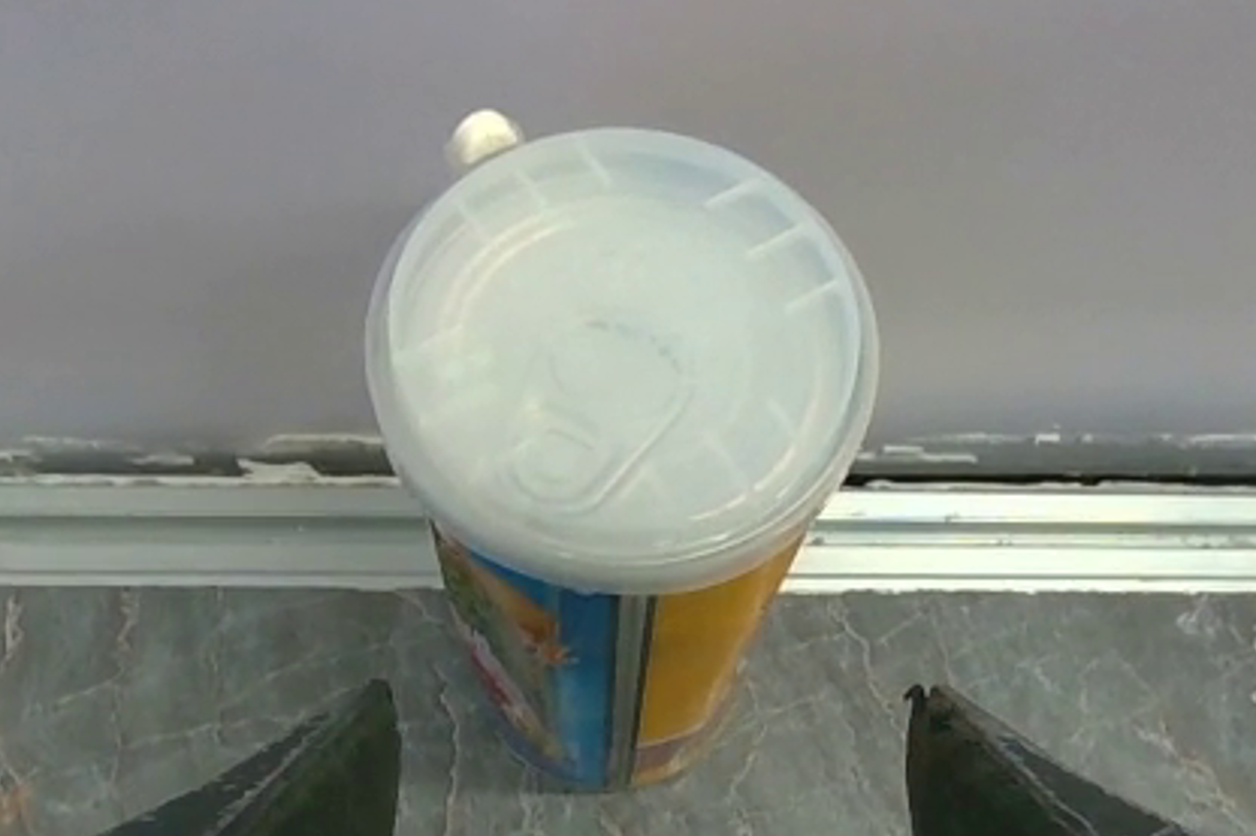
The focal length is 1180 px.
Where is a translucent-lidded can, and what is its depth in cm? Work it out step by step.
Location: (626, 342)
Edge pixels: (369, 323), (799, 543)
Size in pixels = sqrt((799 - 369)**2 + (543 - 323)**2) = 483 px
Real size ~ 6.1 cm
Distance = focal length * real size / size in pixels = 1180 * 6.1 / 483 = 14.9 cm
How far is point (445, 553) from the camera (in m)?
0.168
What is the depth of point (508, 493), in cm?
14.2
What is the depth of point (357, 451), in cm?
35.3
